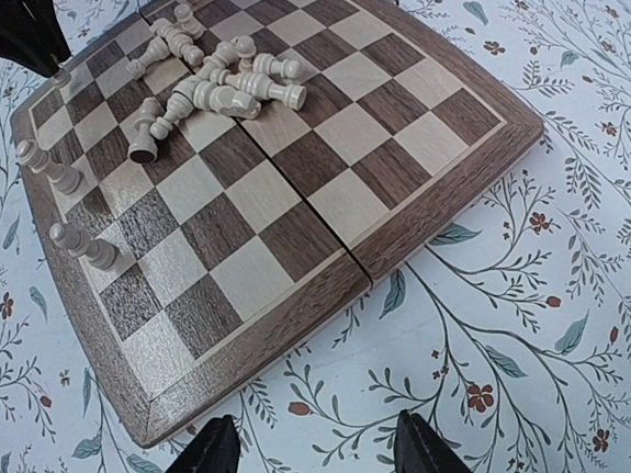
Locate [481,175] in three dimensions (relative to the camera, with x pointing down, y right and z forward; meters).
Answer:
(-0.032, 0.086, 0.180)

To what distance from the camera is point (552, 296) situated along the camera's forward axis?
0.594ft

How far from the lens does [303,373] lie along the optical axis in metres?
0.181

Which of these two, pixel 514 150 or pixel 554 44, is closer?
pixel 514 150

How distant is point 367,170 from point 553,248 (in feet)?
0.396

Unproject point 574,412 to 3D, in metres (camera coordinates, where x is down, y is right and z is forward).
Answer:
(0.097, 0.146, 0.159)

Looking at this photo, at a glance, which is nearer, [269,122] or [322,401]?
[322,401]

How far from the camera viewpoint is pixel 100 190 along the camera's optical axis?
19.7cm

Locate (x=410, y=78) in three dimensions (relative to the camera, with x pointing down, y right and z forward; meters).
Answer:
(-0.093, 0.056, 0.203)

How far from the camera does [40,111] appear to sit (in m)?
0.228

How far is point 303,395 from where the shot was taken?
0.178 metres

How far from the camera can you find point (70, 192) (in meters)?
0.198

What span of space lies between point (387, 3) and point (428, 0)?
0.204 ft

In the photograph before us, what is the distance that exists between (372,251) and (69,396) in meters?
0.202

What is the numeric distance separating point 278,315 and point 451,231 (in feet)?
0.344

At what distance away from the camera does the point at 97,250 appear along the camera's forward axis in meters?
0.171

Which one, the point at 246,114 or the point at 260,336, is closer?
the point at 260,336

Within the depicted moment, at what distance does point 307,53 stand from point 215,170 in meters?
0.095

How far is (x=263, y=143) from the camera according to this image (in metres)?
0.195

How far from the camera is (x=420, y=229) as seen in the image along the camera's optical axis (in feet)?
0.568

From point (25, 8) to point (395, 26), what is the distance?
9.48 inches
